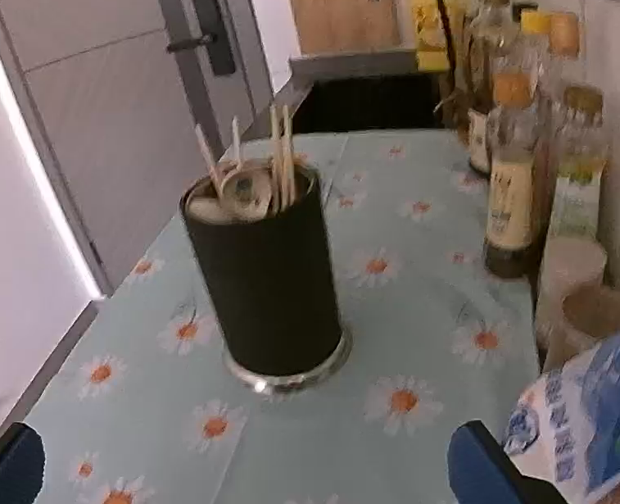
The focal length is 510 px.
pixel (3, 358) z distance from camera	155.3 cm.
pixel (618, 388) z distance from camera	24.3 cm.
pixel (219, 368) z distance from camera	45.0 cm.
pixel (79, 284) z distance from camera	196.4 cm.
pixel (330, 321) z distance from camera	41.7 cm.
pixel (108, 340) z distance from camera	50.5 cm.
